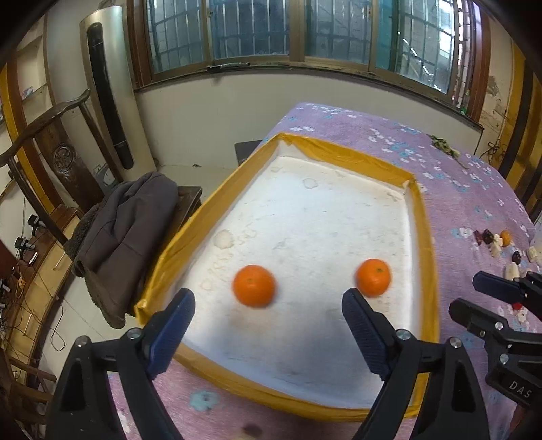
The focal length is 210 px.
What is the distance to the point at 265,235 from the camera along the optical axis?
0.713 feet

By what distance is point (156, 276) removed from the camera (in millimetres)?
137

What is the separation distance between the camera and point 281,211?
242mm

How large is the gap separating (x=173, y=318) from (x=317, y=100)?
4.468ft

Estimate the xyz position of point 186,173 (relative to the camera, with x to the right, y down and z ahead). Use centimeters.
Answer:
(-72.4, -53.2, 170.6)

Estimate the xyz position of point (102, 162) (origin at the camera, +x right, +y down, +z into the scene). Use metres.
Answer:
(-1.468, -0.625, 1.333)

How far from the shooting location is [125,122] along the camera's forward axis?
115.3cm

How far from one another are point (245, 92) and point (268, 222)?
4.286 feet

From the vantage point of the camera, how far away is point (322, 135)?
41.0 centimetres

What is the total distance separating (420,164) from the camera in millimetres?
354

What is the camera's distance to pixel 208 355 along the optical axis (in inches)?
5.41

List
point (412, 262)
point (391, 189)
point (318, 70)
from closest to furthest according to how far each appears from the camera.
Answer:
point (412, 262) < point (391, 189) < point (318, 70)

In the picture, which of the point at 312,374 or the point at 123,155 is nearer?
the point at 312,374

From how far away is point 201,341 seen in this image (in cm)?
14.5

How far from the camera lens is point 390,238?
219mm

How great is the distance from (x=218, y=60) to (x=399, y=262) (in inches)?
64.77

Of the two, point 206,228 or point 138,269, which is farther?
point 138,269

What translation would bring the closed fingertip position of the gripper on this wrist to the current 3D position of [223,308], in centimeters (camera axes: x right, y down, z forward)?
(-3.7, 2.9, 3.4)

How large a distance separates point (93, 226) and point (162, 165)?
5.285 feet

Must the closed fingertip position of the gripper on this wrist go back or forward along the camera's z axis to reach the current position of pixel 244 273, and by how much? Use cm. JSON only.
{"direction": "forward", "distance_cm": 2.7}

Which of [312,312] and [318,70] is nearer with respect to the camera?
[312,312]

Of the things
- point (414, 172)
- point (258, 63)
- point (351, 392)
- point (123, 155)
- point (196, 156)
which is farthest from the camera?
point (196, 156)

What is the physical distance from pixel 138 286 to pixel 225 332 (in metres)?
0.43

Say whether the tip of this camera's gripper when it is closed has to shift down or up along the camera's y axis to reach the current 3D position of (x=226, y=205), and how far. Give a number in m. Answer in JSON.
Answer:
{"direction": "up", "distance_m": 0.065}

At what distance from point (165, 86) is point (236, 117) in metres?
0.67

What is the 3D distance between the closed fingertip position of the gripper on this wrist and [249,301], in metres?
0.03

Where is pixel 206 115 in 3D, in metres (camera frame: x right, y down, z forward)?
(-0.458, -0.880, 1.333)
